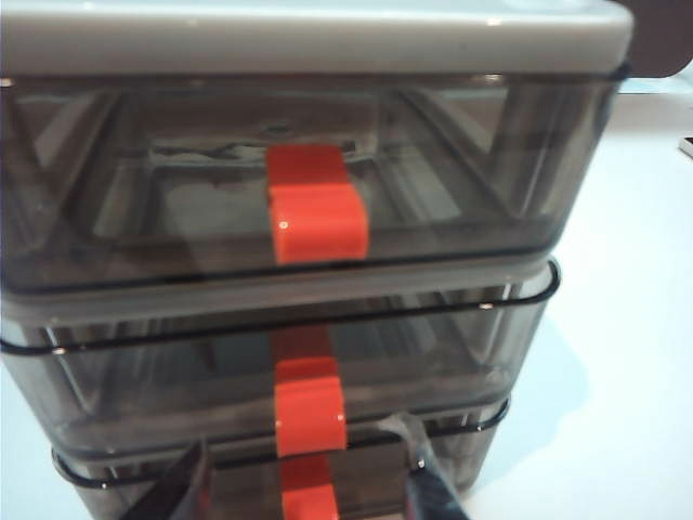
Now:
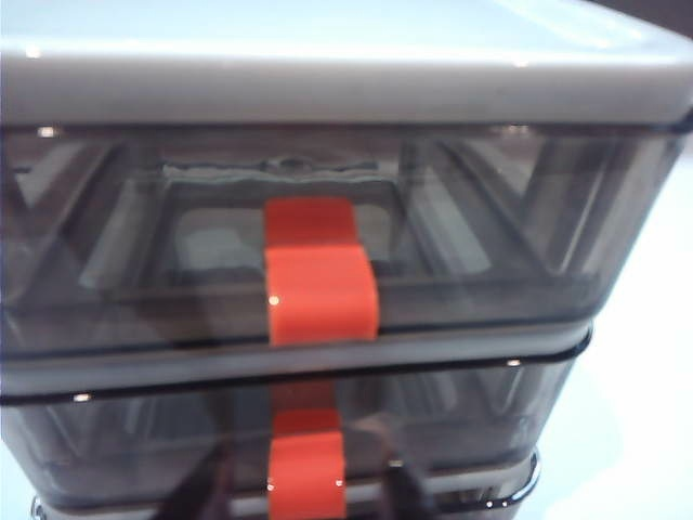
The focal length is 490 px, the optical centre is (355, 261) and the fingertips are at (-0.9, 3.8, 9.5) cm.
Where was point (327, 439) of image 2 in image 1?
[326, 375]
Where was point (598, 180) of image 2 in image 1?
[550, 128]
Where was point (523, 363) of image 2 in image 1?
[495, 306]
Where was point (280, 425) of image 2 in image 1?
[284, 364]
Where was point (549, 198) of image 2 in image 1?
[512, 147]
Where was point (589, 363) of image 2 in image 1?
[552, 327]
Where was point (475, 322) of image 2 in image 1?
[452, 254]
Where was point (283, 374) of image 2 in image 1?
[283, 310]
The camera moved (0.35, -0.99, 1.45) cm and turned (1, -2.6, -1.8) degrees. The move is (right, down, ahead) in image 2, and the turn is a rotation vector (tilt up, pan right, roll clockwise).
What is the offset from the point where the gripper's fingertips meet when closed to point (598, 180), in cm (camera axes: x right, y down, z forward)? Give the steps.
Match in image 1: (550, 128)
Lens distortion: small
Corrected for the turn = (550, 128) rotated by (-1, 2.6, 1.8) degrees = (579, 141)
Parallax in y = 141 - 180 = -39 px
Pixels from centre = 141 - 261 = -120 px
Depth = (focal length * move down - pixels from centre * move ahead) / parallax = (490 * (-0.99) - (-120) * 1.45) / (-39) = (-485.1 - (-174)) / (-39) = -311.1 / (-39) = 8.0 cm
Right of the camera = (x - centre x) * depth / focal length = (598 - 355) * 8.0 / 490 = 4.0 cm
Down from the camera = (y - centre y) * depth / focal length = (180 - 261) * 8.0 / 490 = -1.3 cm
Offset = (right, down, depth) - fingertips = (4.0, -1.3, 8.0) - (-0.9, 3.8, 9.5) = (4.9, -5.1, -1.5) cm
Between the fingers? no
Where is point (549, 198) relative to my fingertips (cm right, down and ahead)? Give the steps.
Match in image 1: (512, 147)
Lens distortion: small
Corrected for the turn = (512, 147) rotated by (-1, 2.6, 1.8) degrees = (540, 160)
Parallax in y = 160 - 198 = -38 px
Pixels from centre = 160 - 261 = -101 px
Depth = (focal length * move down - pixels from centre * move ahead) / parallax = (490 * (-0.99) - (-101) * 1.45) / (-38) = (-485.1 - (-146.45)) / (-38) = -338.65 / (-38) = 8.9 cm
Right of the camera = (x - centre x) * depth / focal length = (549 - 355) * 8.9 / 490 = 3.5 cm
Down from the camera = (y - centre y) * depth / focal length = (198 - 261) * 8.9 / 490 = -1.1 cm
Offset = (right, down, depth) - fingertips = (3.5, -1.1, 8.9) - (-0.9, 3.8, 9.5) = (4.4, -4.9, -0.6) cm
Between the fingers? no
